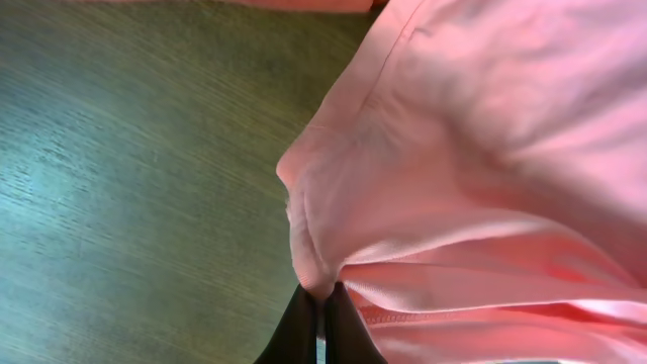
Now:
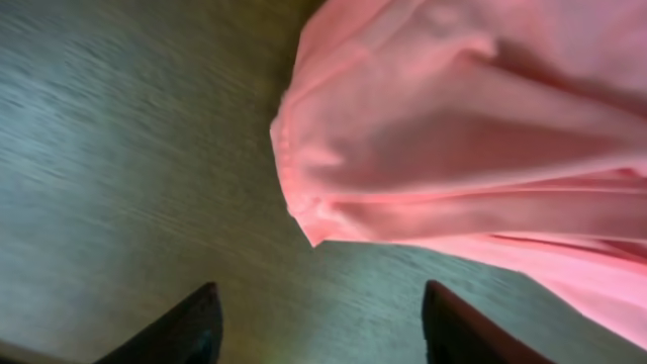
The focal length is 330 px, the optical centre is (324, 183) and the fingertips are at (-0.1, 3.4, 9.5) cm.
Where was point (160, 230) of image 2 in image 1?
[176, 273]
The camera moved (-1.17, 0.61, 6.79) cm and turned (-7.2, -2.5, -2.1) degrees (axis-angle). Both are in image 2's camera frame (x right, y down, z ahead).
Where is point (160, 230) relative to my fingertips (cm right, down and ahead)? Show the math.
In image 1: (176, 273)
Lens distortion: small
Without the rotation = (176, 273) rotated by (7.2, 2.5, 2.1) degrees = (194, 224)
Disparity in x = 194 - 160 = 34 px
Pixels from centre = 194 - 324 = -130 px
Depth = (focal length × move right - pixels from centre × move ahead) / disparity = (330 × (-1.17) - (-130) × 6.79) / 34 = (-386.1 - (-882.7)) / 34 = 496.6 / 34 = 14.6 cm
Right of the camera = (x - centre x) × depth / focal length = (160 - 324) × 14.6 / 330 = -7.3 cm
Down from the camera = (y - centre y) × depth / focal length = (230 - 183) × 14.6 / 330 = 2.1 cm
Offset = (right, down, depth) - fingertips = (-7.3, 2.1, 14.6) - (-0.1, 3.4, 9.5) = (-7.2, -1.3, 5.1) cm
If I closed now, would that point be between the fingertips? no
